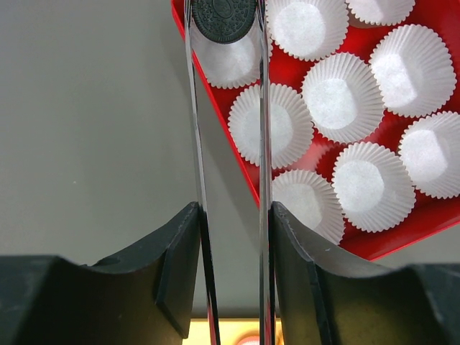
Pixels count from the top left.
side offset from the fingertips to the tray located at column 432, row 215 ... right by 16.4 cm
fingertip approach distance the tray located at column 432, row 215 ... 4.2 cm
